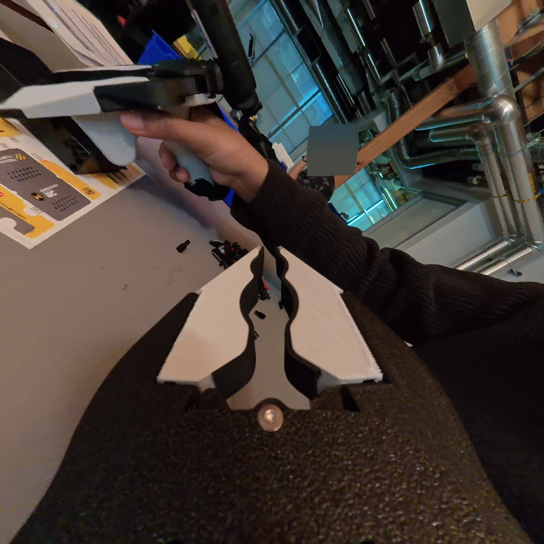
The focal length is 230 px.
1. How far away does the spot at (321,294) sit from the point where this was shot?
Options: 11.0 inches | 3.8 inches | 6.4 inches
3.8 inches
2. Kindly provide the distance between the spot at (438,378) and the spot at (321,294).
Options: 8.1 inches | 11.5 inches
11.5 inches
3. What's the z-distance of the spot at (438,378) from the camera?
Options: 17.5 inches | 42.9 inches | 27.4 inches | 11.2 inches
11.2 inches
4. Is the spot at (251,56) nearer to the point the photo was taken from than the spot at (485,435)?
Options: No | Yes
No
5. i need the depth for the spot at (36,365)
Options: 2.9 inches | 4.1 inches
4.1 inches
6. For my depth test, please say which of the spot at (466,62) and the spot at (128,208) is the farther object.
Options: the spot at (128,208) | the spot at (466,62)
the spot at (466,62)
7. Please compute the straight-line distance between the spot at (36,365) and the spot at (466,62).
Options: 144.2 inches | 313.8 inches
144.2 inches
